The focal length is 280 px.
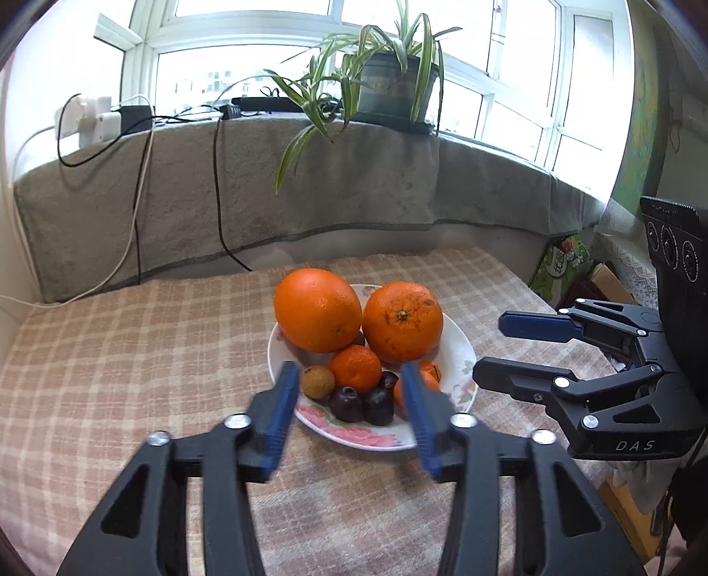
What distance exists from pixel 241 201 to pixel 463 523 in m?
0.359

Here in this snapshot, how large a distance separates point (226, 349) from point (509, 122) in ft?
5.969

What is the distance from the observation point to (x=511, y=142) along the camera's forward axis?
4.470 feet

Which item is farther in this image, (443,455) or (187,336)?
(187,336)

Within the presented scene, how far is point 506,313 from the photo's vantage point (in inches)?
6.47

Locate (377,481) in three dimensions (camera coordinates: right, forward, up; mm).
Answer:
(17, 158, -133)

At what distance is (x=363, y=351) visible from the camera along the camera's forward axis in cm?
20.6

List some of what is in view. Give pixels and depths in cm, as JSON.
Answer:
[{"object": "checked beige tablecloth", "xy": [130, 357], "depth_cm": 20.4}, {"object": "small brown round fruit", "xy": [318, 381], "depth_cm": 18.6}]

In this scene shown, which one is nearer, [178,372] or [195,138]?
[178,372]

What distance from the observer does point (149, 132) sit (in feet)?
0.715

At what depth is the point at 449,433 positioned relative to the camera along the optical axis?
0.071m

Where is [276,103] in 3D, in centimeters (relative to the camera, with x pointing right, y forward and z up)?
(-11.6, 34.3, 28.1)

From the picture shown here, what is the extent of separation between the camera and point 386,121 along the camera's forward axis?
0.328 metres

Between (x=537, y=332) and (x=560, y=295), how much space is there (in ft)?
2.326

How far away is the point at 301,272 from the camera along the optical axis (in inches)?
8.48

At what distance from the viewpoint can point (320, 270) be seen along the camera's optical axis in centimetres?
22.0

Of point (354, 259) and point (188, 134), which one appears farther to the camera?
point (354, 259)

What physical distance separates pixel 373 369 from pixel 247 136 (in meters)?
0.285
